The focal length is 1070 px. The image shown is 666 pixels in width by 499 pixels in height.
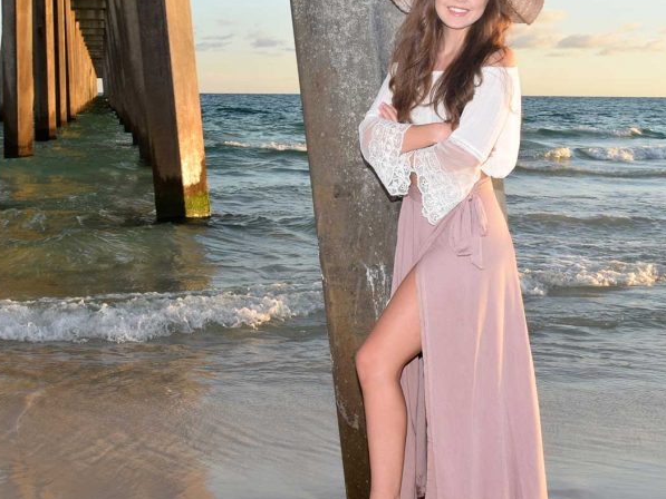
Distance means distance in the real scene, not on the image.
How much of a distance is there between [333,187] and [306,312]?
3290 mm

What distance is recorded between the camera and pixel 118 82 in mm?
28950

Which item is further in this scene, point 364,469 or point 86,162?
point 86,162

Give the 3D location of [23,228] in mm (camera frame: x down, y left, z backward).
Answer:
(-172, 2593, -8882)

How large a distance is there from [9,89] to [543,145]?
12.6 m

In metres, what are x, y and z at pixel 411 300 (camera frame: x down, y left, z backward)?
(0.11, -0.17, -2.41)

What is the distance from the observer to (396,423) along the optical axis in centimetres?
250

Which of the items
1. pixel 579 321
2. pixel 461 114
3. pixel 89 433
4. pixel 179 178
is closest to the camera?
pixel 461 114

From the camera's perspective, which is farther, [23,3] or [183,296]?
[23,3]

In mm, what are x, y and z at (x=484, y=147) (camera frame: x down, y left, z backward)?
(-215, -318, -2268)

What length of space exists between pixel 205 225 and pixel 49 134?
447 inches

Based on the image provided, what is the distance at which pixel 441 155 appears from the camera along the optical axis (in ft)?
7.54

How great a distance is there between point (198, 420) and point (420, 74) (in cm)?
193

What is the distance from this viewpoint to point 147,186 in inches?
501

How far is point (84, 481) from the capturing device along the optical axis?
10.5 ft

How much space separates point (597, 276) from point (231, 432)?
383 centimetres

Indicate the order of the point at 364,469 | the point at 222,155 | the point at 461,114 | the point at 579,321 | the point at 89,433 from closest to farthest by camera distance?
the point at 461,114, the point at 364,469, the point at 89,433, the point at 579,321, the point at 222,155

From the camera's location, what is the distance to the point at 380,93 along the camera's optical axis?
246 cm

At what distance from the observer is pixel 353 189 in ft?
8.53

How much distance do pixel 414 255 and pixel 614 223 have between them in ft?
26.6

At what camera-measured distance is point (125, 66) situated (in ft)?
57.3

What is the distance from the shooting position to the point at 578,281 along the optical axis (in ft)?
22.5

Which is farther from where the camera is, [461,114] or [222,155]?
[222,155]
